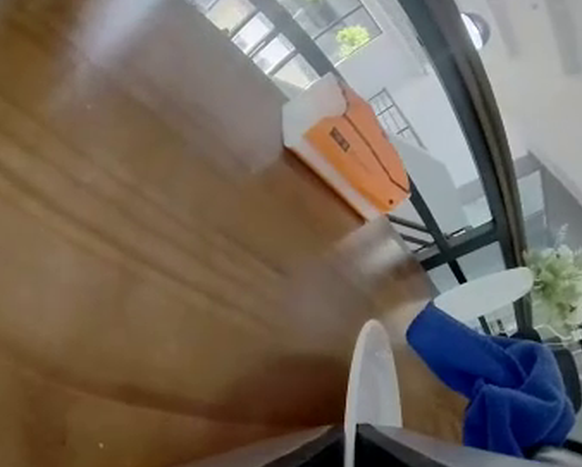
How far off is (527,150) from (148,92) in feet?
12.719

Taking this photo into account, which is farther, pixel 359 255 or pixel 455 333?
pixel 359 255

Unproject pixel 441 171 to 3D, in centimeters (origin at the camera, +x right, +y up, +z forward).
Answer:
(126.5, 59.6, 204.8)

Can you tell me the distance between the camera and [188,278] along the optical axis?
0.389 feet

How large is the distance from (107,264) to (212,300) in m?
0.048

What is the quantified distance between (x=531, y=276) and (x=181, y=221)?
544 millimetres

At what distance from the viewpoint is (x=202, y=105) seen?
0.195m

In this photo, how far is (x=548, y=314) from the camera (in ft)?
1.050

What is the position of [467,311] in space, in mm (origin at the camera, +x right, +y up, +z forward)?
(346, -141, 419)

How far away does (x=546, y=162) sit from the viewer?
6.987 feet

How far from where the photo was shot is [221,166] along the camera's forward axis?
0.579ft

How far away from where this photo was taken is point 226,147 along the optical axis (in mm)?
191

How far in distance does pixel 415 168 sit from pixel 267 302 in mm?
2252

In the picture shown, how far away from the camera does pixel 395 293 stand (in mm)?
311

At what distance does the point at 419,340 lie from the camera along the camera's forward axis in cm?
14.1

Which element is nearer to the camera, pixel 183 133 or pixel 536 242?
pixel 183 133

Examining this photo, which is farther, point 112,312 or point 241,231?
point 241,231
